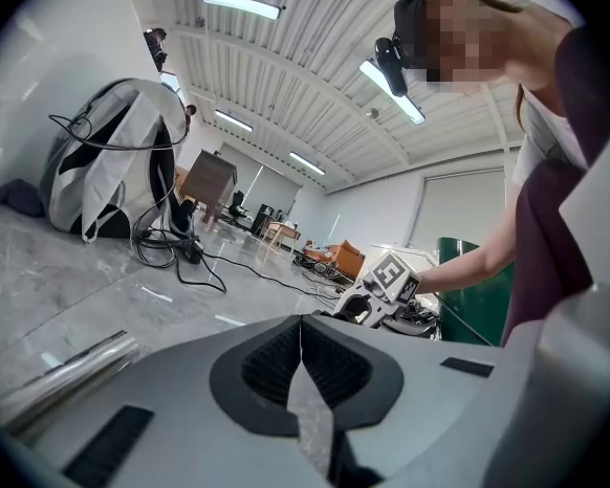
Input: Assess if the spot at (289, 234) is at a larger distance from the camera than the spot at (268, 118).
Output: no
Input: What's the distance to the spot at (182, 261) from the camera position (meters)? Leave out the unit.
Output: 0.41
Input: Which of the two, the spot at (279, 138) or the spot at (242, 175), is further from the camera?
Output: spot at (242, 175)
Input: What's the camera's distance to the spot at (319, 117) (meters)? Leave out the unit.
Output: 2.88
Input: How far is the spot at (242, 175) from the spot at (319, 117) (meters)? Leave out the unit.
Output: 2.96
